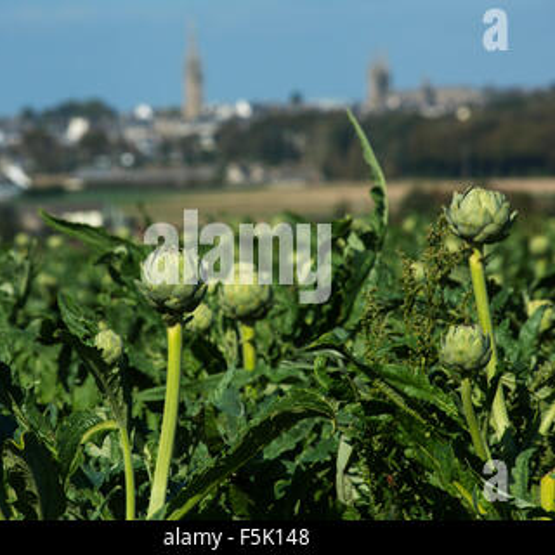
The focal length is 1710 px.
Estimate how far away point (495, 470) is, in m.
2.438
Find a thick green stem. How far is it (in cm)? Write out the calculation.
Pixel: (167, 418)
Endpoints: (151, 515), (179, 323)
Apparent span = √((179 − 151)² + (515 − 323)²) = 194 px
Physical span ≈ 26.4 cm
Distance from the camera = focal length × physical span / apparent span = 1710 × 26.4 / 194 = 232.7 cm
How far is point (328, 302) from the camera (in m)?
3.303
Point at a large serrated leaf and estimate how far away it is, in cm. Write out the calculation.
Pixel: (247, 448)
Endpoints: (150, 517), (316, 394)
Apparent span = √((316 − 150)² + (517 − 394)²) = 207 px
Physical span ≈ 28.6 cm
Distance from the camera = focal length × physical span / apparent span = 1710 × 28.6 / 207 = 236.3 cm
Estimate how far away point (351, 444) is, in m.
2.626
